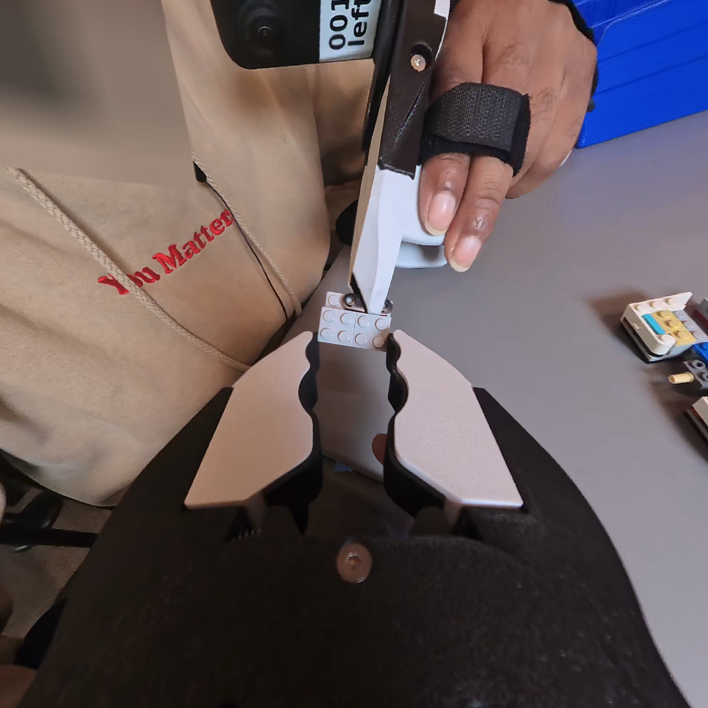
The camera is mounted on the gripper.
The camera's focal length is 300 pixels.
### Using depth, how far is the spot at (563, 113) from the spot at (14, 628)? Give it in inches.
Approx. 66.5 in.

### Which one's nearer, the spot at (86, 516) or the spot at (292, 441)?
The spot at (292, 441).

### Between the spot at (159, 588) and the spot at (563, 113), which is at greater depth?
The spot at (563, 113).

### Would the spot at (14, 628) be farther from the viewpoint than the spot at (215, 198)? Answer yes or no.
Yes.

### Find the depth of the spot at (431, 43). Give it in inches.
Approx. 4.1 in.

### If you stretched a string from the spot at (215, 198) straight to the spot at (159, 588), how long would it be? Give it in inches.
Approx. 10.2 in.

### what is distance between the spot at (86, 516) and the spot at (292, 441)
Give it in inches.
Approx. 60.2 in.

